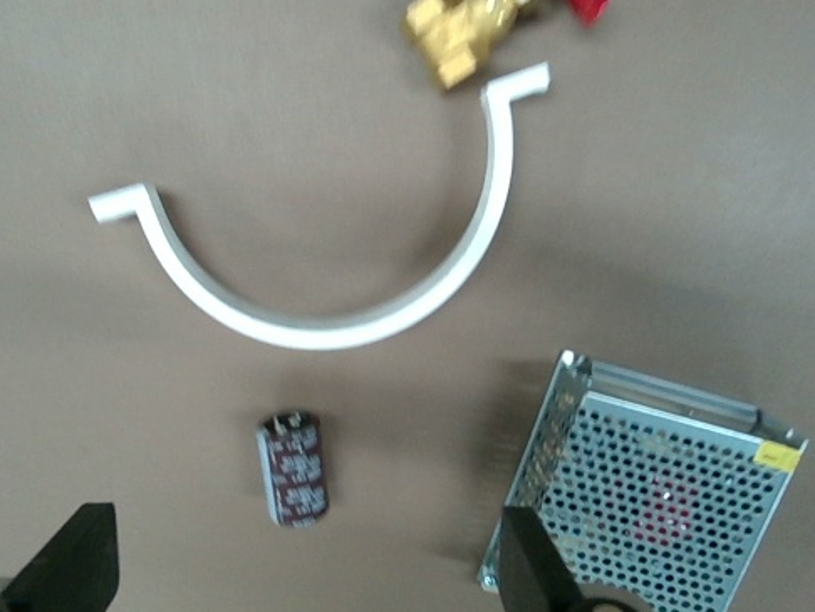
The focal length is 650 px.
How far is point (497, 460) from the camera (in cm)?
32.2
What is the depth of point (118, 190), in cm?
29.6
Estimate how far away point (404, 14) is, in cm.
27.6
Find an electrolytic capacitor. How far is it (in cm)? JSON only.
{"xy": [289, 438], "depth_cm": 29.5}
